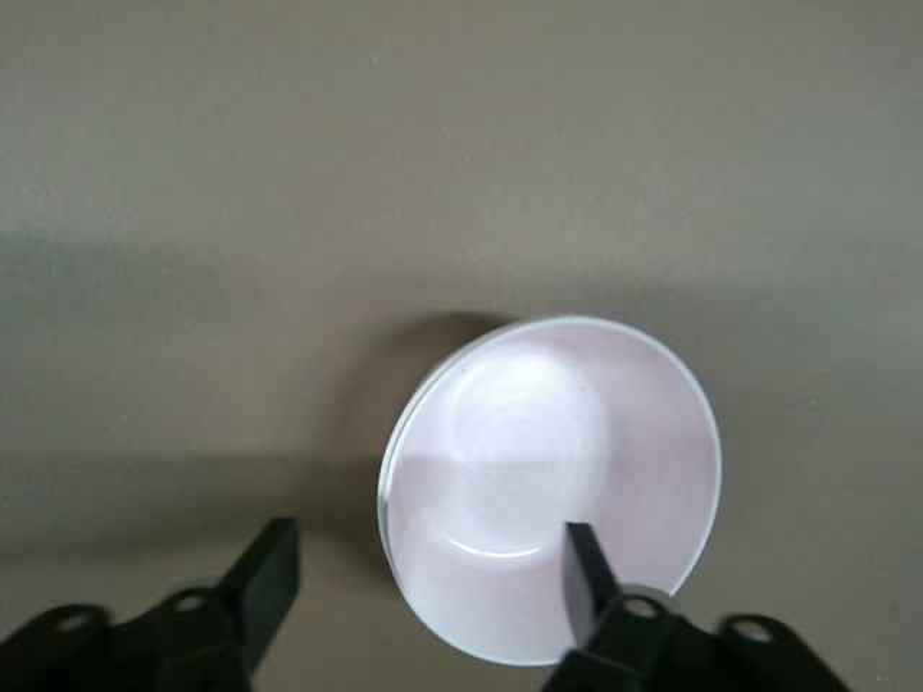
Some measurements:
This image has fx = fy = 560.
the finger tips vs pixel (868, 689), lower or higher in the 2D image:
Higher.
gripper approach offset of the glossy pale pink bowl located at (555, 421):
5.5cm.
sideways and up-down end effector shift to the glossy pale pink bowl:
Right 4.5cm and up 3.1cm.
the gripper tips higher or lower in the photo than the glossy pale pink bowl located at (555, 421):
Lower.
